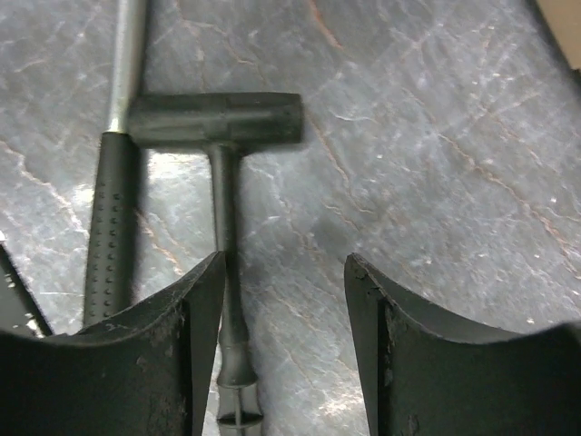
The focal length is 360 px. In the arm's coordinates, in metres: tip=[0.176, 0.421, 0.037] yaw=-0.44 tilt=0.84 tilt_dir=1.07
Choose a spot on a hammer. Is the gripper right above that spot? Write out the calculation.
Hammer: pixel (229, 126)
Spot straight below the gripper: (281, 253)
Gap right in the image: about -0.022 m
Gap up in the image: about 0.057 m
Image right, in the arm's axes = (cos(yaw), sin(yaw)) = (cos(-0.44), sin(-0.44)) = (0.905, -0.426)
Image up, in the arm's axes = (-sin(yaw), cos(yaw)) = (0.426, 0.905)
Move = gap right * image right + gap up * image up = -0.022 * (0.905, -0.426) + 0.057 * (0.426, 0.905) = (0.004, 0.061) m
Goal = tip + move = (0.176, 0.421) + (0.004, 0.061) = (0.180, 0.482) m
Distance to move = sqrt(0.004^2 + 0.061^2) = 0.061 m
Lined up (within 0.02 m)? 0.061 >= 0.02, so no
